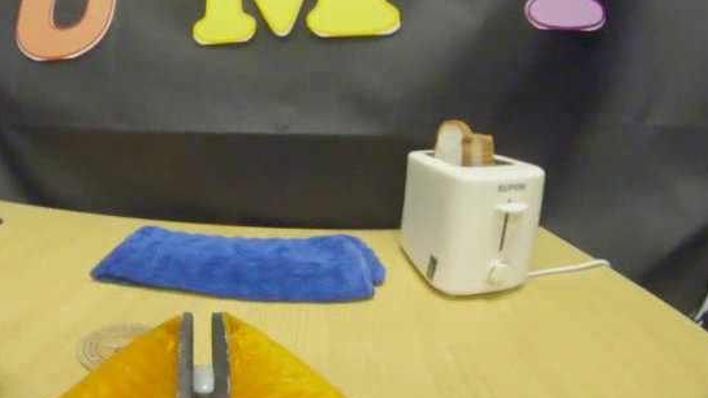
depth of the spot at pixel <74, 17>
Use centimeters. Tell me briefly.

The spot at pixel <74, 17> sits 69.5 centimeters from the camera.

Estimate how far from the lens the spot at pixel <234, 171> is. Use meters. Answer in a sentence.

Looking through the camera, the spot at pixel <234, 171> is about 0.761 meters away.

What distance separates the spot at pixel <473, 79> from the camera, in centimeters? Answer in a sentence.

The camera sees the spot at pixel <473, 79> at a depth of 67.7 centimeters.

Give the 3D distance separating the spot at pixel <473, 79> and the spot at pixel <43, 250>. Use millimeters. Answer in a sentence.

The segment joining the spot at pixel <473, 79> and the spot at pixel <43, 250> has a length of 753 millimeters.

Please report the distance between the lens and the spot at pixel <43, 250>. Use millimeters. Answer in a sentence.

The spot at pixel <43, 250> appears at a camera distance of 524 millimeters.

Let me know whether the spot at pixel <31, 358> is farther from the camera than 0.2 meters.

Yes

